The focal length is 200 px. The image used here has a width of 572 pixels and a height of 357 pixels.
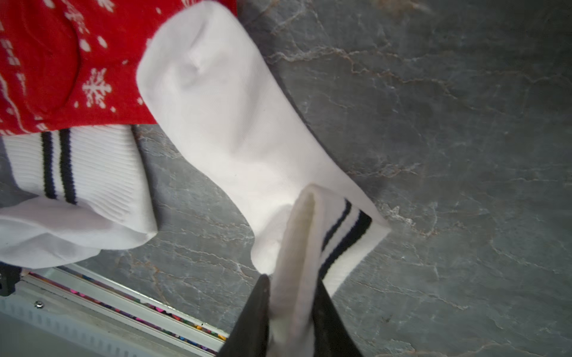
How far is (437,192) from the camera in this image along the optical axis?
0.450 ft

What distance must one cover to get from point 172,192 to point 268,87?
0.356 ft

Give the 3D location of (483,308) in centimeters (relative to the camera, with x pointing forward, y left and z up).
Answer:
(16.7, -16.4, -10.5)

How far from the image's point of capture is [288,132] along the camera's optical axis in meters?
0.127

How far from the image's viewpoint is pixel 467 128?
12.2 cm

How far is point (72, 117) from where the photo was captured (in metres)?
0.133

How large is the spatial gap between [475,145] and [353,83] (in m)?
0.085

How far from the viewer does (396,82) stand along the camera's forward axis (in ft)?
0.386

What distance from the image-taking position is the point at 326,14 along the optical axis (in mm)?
110

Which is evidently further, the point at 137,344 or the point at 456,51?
the point at 137,344

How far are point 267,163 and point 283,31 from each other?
0.072 m

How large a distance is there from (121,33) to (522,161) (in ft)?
0.834

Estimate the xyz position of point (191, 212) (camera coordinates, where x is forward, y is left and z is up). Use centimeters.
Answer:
(16.4, 7.8, -3.0)

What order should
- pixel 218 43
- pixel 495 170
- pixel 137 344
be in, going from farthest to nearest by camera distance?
pixel 137 344 → pixel 495 170 → pixel 218 43

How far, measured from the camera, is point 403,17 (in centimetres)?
10.7

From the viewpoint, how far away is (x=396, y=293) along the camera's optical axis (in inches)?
6.70
